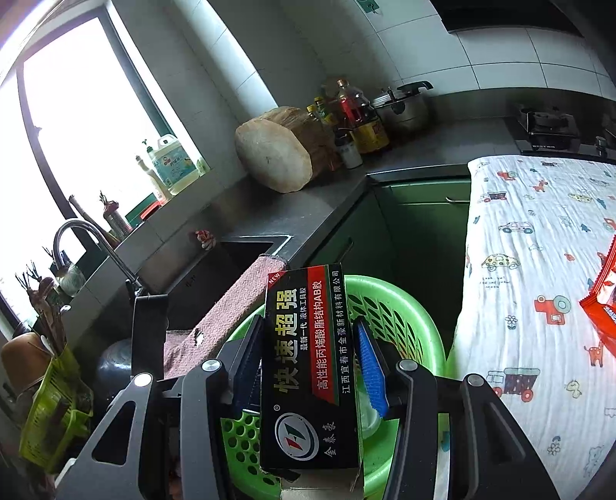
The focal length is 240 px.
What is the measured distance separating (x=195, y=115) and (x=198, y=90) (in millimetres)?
127

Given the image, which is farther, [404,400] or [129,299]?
[129,299]

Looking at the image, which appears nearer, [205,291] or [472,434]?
[472,434]

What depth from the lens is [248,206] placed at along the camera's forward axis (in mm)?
925

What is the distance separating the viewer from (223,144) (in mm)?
853

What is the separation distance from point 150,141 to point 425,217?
0.992m

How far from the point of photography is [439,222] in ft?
1.889

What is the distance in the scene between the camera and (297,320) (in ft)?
0.377

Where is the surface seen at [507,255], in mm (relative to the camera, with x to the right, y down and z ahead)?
(226, -8, 198)

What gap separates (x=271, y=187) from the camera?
34.33 inches

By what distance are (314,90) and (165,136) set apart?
64.2 centimetres

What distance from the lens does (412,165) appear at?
54.0 cm

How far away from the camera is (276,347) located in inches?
4.25

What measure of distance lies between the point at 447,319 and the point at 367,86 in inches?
41.82

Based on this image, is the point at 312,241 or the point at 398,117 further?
the point at 398,117

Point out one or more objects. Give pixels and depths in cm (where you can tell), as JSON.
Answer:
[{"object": "black cardboard glue box", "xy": [303, 365], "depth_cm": 9.9}, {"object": "basket", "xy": [404, 296], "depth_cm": 22.4}, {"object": "chopping block", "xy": [273, 153], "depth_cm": 70.9}, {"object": "red wrapper", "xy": [605, 307]}, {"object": "printed cloth", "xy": [539, 250]}]

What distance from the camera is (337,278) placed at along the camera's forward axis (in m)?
0.125

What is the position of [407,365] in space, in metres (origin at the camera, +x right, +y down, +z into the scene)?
(0.036, 0.037, 0.074)
